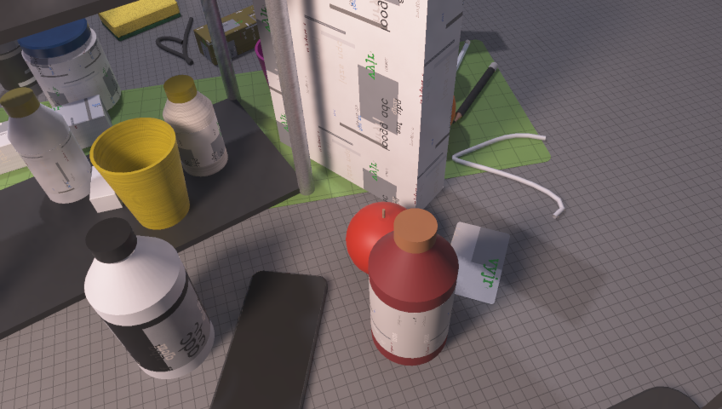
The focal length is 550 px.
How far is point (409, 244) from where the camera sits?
0.374 metres

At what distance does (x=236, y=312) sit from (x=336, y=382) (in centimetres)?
11.7

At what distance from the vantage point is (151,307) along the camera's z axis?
39.5 cm

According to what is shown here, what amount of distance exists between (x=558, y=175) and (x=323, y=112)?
10.53 inches

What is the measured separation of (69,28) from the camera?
0.643 metres

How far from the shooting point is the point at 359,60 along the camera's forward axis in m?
0.479

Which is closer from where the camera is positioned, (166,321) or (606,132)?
(166,321)

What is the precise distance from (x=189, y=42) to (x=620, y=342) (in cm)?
68.2

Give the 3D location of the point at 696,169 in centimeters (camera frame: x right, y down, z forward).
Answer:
(36.8, -3.8, 60.8)

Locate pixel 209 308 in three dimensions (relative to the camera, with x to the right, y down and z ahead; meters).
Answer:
(-0.141, 0.097, 0.516)

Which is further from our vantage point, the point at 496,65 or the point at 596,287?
the point at 496,65

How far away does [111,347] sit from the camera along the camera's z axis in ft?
1.621

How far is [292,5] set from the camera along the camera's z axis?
491 mm

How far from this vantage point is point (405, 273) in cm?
38.9

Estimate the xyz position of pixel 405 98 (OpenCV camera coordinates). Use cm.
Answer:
(3.8, -9.0, 47.0)

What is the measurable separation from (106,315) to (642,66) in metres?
0.699

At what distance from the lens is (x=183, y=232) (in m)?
0.566

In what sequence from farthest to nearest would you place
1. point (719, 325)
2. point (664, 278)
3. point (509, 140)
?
1. point (509, 140)
2. point (664, 278)
3. point (719, 325)

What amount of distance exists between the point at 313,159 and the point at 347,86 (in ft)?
0.472

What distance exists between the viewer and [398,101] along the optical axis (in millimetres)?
479

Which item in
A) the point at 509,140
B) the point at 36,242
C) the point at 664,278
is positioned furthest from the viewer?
the point at 509,140

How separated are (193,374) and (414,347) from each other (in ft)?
0.627

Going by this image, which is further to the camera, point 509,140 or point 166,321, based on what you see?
point 509,140
